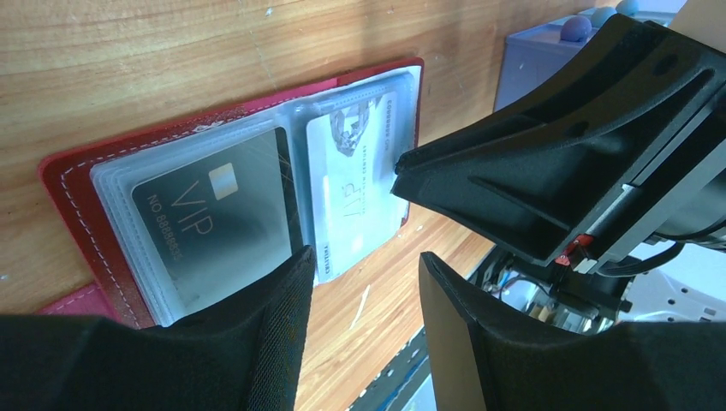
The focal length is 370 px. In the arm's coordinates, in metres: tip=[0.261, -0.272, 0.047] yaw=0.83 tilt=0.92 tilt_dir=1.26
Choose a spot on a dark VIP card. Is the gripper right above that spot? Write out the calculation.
Dark VIP card: pixel (217, 207)
Where the gripper would land: (318, 228)
Error right in the picture ≈ -0.043 m
Error up in the picture ≈ 0.030 m
Picture right, in the arm's axes = (cos(yaw), sin(yaw)) = (cos(0.83), sin(0.83)) = (0.675, 0.738)
Picture up, in the arm's axes = (-sin(yaw), cos(yaw)) = (-0.738, 0.675)
Move = error right * picture right + error up * picture up = -0.043 * (0.675, 0.738) + 0.030 * (-0.738, 0.675) = (-0.051, -0.011) m
New position = tip + move = (0.261, -0.272) + (-0.051, -0.011) = (0.210, -0.283) m
Length of the move = sqrt((-0.051)^2 + (-0.011)^2) = 0.052 m
Lined up (within 0.02 m)? 0.052 >= 0.02, so no
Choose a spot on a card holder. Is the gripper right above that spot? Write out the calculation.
Card holder: pixel (220, 170)
Where the gripper would land: (318, 228)
Error right in the picture ≈ -0.040 m
Error up in the picture ≈ 0.042 m
Picture right, in the arm's axes = (cos(yaw), sin(yaw)) = (cos(0.83), sin(0.83)) = (0.675, 0.738)
Picture up, in the arm's axes = (-sin(yaw), cos(yaw)) = (-0.738, 0.675)
Move = error right * picture right + error up * picture up = -0.040 * (0.675, 0.738) + 0.042 * (-0.738, 0.675) = (-0.058, -0.001) m
New position = tip + move = (0.261, -0.272) + (-0.058, -0.001) = (0.203, -0.273) m
Length of the move = sqrt((-0.058)^2 + (-0.001)^2) = 0.058 m
Lined up (within 0.02 m)? 0.058 >= 0.02, so no
